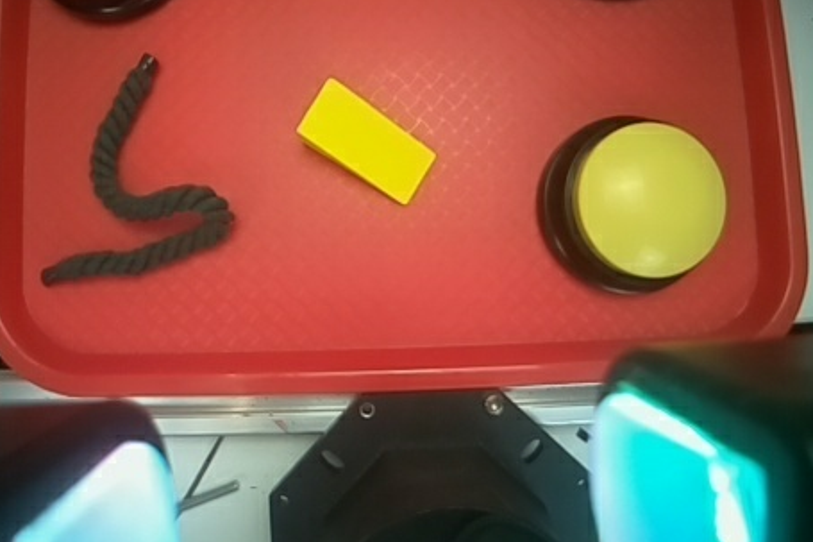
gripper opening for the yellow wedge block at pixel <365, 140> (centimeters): 3.2
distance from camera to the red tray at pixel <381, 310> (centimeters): 28.8
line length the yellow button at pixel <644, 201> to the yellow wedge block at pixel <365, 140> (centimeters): 12.9
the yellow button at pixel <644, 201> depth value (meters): 0.257
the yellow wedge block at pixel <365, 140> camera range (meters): 0.280
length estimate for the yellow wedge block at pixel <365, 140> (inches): 2.5
